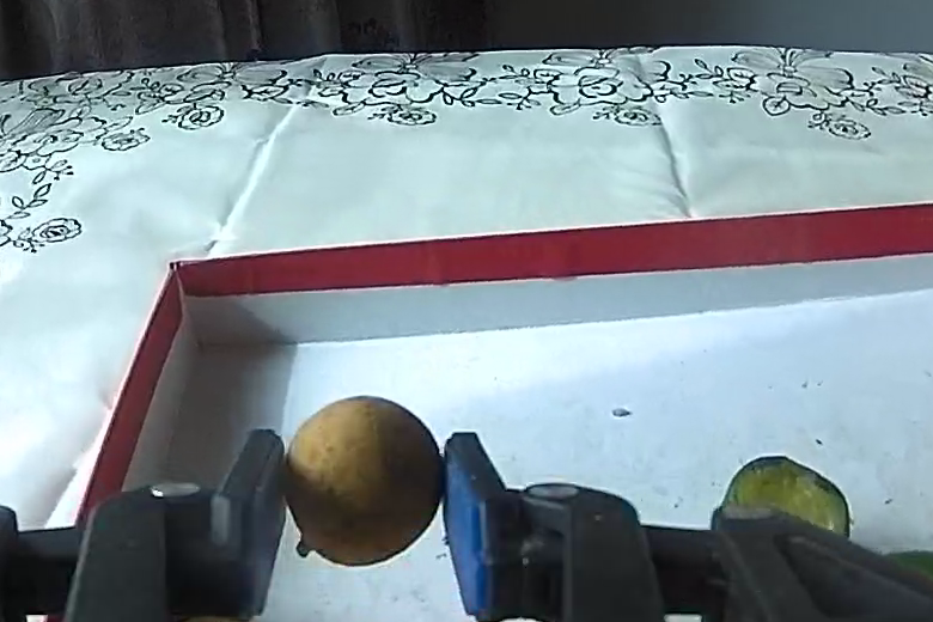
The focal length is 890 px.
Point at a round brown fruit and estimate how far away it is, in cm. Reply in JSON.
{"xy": [363, 462], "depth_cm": 13.3}
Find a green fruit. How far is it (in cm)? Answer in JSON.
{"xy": [774, 483], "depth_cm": 18.6}
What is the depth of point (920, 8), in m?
0.92
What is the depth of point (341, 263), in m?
0.29
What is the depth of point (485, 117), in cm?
46.3
